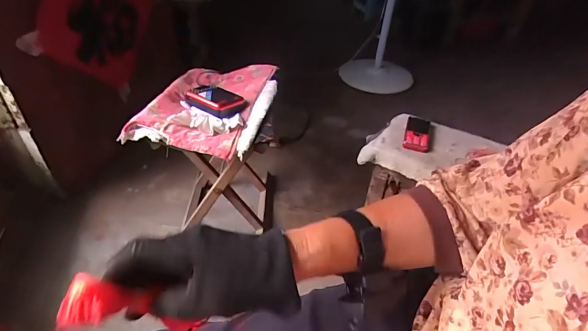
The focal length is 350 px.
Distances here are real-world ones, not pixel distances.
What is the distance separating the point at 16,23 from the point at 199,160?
0.534 m

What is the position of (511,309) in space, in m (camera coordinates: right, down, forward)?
(0.150, 0.099, 0.243)

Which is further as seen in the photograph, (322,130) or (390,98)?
(390,98)

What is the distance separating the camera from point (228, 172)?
817mm

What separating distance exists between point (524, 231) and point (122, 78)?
4.154ft

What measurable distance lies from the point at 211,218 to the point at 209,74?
41.0cm

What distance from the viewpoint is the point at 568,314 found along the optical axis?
20.5 centimetres

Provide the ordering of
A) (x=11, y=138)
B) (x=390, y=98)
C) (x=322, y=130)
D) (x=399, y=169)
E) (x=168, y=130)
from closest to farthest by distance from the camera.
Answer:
(x=168, y=130) < (x=399, y=169) < (x=11, y=138) < (x=322, y=130) < (x=390, y=98)

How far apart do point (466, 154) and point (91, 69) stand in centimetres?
104.3

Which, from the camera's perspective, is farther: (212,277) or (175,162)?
(175,162)

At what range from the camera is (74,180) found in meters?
1.001

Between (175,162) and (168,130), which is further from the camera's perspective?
(175,162)

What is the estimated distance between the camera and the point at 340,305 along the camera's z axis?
0.433 metres

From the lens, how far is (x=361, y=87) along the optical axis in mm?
1479

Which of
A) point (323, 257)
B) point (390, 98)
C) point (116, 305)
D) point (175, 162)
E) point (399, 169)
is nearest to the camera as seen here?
point (116, 305)

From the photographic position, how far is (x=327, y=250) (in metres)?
0.304

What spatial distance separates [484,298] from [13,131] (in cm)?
105.9

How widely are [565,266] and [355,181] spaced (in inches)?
30.96

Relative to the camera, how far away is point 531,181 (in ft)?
0.915

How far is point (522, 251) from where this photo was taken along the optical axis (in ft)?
0.832

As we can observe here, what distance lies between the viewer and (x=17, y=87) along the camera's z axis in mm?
813

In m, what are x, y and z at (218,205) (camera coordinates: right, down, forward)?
(-0.216, 0.115, 1.012)

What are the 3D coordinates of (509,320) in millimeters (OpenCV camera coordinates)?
(149, 107, 244)
